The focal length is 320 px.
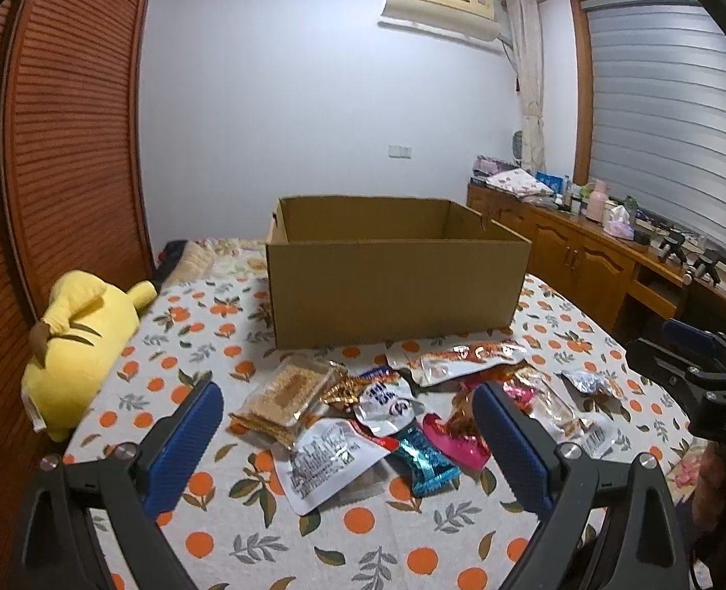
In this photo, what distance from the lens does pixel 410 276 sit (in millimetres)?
324

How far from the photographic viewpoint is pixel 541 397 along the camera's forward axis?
0.869ft

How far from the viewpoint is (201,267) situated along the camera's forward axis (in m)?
1.001

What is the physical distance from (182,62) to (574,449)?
2444mm

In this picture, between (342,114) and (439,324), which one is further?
(342,114)

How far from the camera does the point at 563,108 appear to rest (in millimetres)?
1566

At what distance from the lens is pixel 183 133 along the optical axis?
1680mm

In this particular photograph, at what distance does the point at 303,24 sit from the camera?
1.511 meters

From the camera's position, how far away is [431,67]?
1.832 meters

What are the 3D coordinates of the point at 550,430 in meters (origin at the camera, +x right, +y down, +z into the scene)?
(0.172, 0.122, 0.233)

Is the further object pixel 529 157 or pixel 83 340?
pixel 529 157

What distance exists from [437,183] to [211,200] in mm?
1673

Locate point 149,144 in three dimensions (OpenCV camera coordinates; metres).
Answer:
(-1.466, -1.046, 1.636)

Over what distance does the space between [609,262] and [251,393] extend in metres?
1.538

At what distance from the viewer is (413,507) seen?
0.185 meters

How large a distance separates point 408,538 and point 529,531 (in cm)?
9.1

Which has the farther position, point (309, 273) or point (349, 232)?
point (349, 232)
